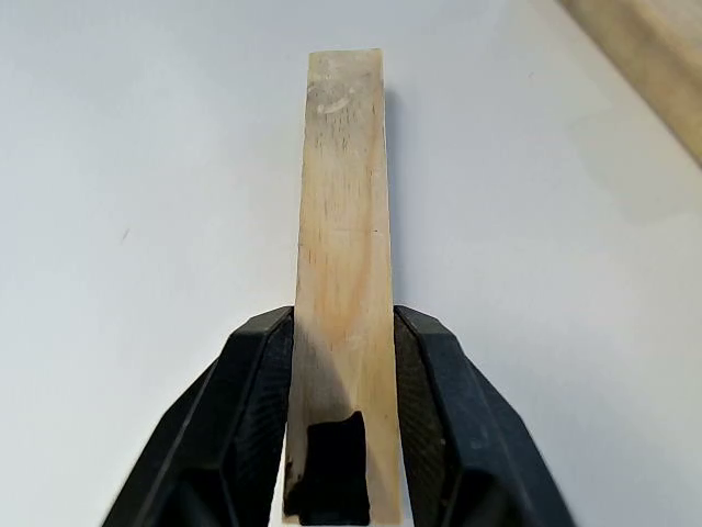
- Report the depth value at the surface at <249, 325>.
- about 7.2 centimetres
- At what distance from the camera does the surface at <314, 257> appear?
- about 9.2 centimetres
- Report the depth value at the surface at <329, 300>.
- about 8.8 centimetres
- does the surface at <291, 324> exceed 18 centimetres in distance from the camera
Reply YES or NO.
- NO
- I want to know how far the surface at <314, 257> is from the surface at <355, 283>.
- about 1.4 centimetres
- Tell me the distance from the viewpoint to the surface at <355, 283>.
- about 8.9 centimetres
